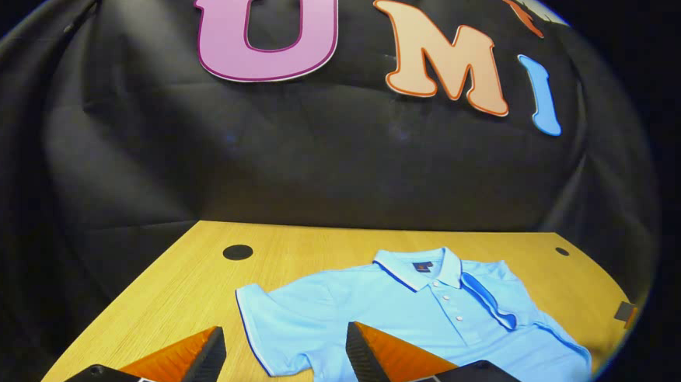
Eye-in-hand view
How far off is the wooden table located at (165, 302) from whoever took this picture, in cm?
22.1 centimeters.
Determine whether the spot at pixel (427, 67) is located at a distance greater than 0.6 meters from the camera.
No.
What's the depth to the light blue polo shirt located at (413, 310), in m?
0.277 meters.
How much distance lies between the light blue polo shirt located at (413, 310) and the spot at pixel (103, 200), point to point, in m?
0.645 meters.
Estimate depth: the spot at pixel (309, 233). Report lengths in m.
0.491 meters.
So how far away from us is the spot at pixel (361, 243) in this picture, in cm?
47.1 centimeters.
